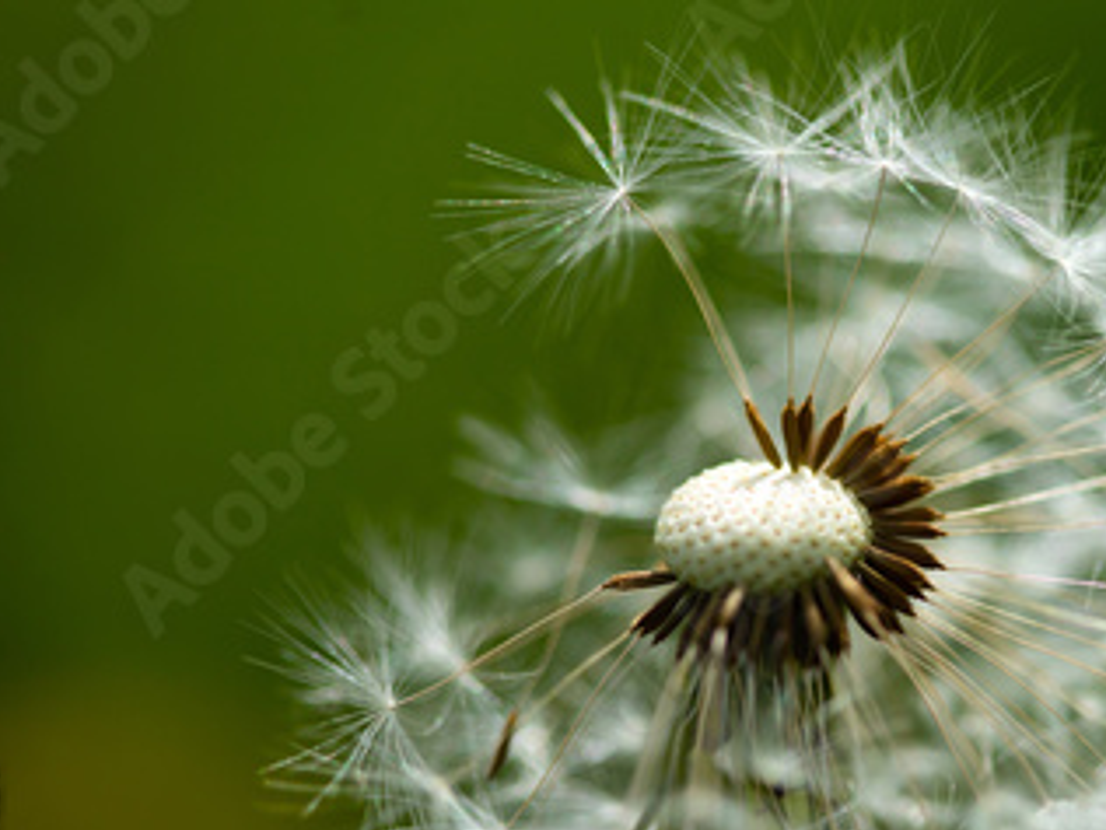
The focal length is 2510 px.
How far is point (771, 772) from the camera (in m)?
0.10
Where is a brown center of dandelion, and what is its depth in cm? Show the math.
Location: (792, 548)
Edge pixels: (635, 628), (932, 485)
Size in pixels = √((932 − 635)² + (628 − 485)²) = 330 px
True size ≈ 1.4 cm
Distance from the camera = focal length × true size ÷ size in pixels = 2510 × 1.4 ÷ 330 = 10.6 cm
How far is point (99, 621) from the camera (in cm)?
14.1
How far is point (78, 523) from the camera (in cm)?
14.3
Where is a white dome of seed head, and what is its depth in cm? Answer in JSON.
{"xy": [757, 527], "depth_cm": 10.2}
